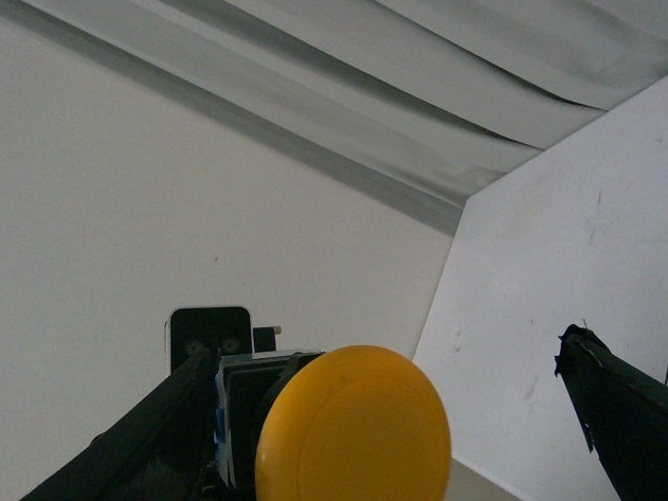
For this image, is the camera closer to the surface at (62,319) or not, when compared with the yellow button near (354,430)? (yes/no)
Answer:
No
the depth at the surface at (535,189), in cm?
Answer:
63.8cm
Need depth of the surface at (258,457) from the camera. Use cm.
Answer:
7.1cm
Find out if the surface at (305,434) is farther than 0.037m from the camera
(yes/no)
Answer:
Yes
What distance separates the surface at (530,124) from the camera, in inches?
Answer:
23.7in
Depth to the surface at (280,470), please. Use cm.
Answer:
6.7cm
